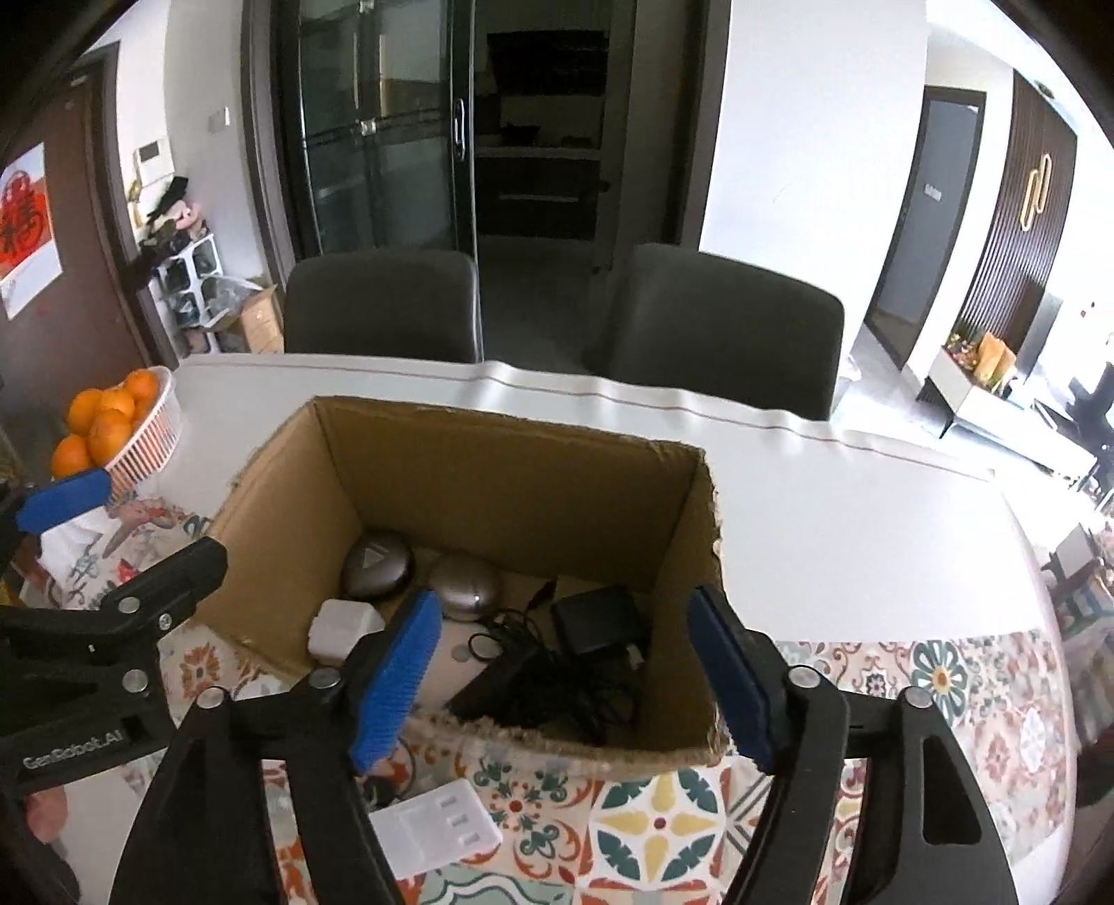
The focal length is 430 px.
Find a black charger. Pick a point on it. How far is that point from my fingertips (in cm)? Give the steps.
Where the fingertips would meet: at (566, 597), depth: about 12.9 cm
Black charger: at (598, 623), depth: about 25.9 cm
Forward = object depth - fingertip depth = 25.9 - 12.9 = 13.0 cm
Right of the fingertips: about 2.1 cm
Down from the fingertips: about 5.4 cm
Distance = sqrt(forward^2 + right^2 + down^2) = sqrt(13.0^2 + 2.1^2 + 5.4^2) = 14.2 cm
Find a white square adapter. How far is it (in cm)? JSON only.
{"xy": [345, 626], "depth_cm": 24.3}
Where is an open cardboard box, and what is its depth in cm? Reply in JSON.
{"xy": [507, 474], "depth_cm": 24.1}
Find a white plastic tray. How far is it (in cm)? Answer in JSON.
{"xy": [436, 824], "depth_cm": 18.5}
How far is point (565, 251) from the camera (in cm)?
276.7
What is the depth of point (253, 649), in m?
0.12
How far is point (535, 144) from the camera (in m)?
2.41
